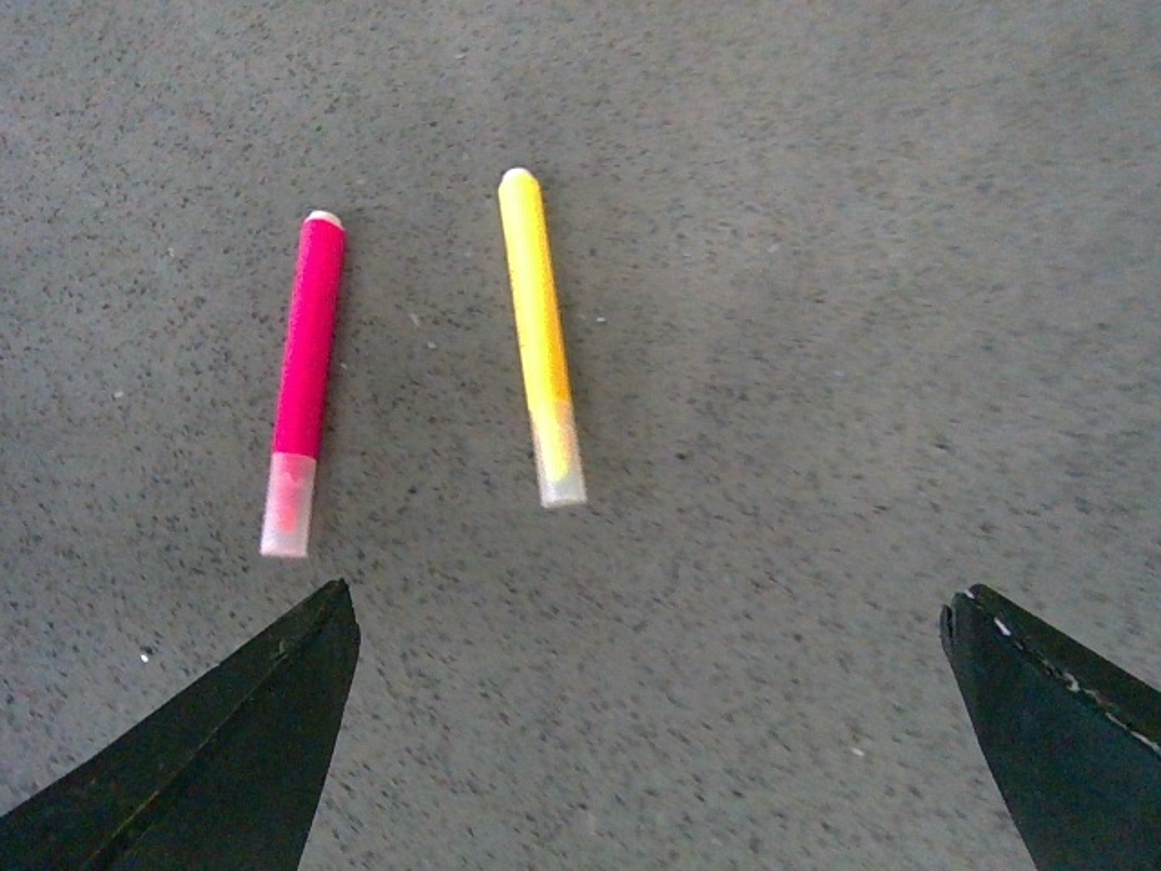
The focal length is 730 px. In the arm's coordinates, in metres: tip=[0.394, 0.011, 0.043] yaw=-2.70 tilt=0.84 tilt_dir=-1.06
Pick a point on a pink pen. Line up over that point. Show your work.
Pink pen: pixel (323, 236)
Where the gripper would land: (637, 646)
Error right in the picture ≈ -0.118 m
Error up in the picture ≈ 0.149 m
Picture right, in the arm's axes = (cos(yaw), sin(yaw)) = (cos(-2.70), sin(-2.70)) = (-0.904, -0.427)
Picture up, in the arm's axes = (-sin(yaw), cos(yaw)) = (0.427, -0.904)
Move = error right × picture right + error up × picture up = -0.118 × (-0.904, -0.427) + 0.149 × (0.427, -0.904) = (0.170, -0.084) m
Target = tip + move = (0.394, 0.011) + (0.170, -0.084) = (0.564, -0.073) m
Distance to move = √(0.170² + (-0.084)²) = 0.190 m
Lined up before the move (within 0.02 m)? 0.190 ≥ 0.02, so no
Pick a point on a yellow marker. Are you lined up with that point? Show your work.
Yellow marker: pixel (521, 207)
Where the gripper would land: (637, 646)
Error right in the picture ≈ -0.042 m
Error up in the picture ≈ 0.159 m
Picture right, in the arm's axes = (cos(yaw), sin(yaw)) = (cos(-2.70), sin(-2.70)) = (-0.904, -0.427)
Picture up, in the arm's axes = (-sin(yaw), cos(yaw)) = (0.427, -0.904)
Move = error right × picture right + error up × picture up = -0.042 × (-0.904, -0.427) + 0.159 × (0.427, -0.904) = (0.106, -0.126) m
Target = tip + move = (0.394, 0.011) + (0.106, -0.126) = (0.500, -0.115) m
Distance to move = √(0.106² + (-0.126)²) = 0.165 m
Lined up (within 0.02 m)? 0.165 ≥ 0.02, so no
